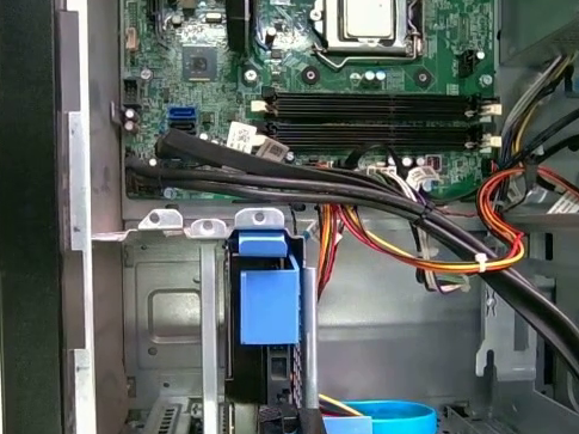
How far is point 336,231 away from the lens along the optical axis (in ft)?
0.851

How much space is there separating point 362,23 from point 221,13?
0.092 meters

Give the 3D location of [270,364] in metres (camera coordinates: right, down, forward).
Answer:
(-0.007, 0.054, 0.171)

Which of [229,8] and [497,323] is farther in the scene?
[497,323]

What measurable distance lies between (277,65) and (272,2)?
1.61 inches

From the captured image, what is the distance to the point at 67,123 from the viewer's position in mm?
149

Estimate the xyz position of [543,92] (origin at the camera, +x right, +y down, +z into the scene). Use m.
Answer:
(0.164, -0.080, 0.317)

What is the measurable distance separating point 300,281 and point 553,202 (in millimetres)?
218

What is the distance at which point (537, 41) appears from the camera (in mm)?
304

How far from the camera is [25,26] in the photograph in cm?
14.3

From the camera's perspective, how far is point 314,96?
30.9 centimetres

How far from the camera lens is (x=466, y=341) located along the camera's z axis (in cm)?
34.3

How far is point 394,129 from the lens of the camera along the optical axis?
315 mm

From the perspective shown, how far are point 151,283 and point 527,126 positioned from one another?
275 millimetres

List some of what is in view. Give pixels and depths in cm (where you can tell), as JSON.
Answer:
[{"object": "disk", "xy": [265, 294], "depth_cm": 16.6}, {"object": "blue ribbon cable", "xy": [382, 422]}]

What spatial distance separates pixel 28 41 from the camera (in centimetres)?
14.3

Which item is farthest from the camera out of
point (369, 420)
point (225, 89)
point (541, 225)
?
point (225, 89)

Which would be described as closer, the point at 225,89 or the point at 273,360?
the point at 273,360
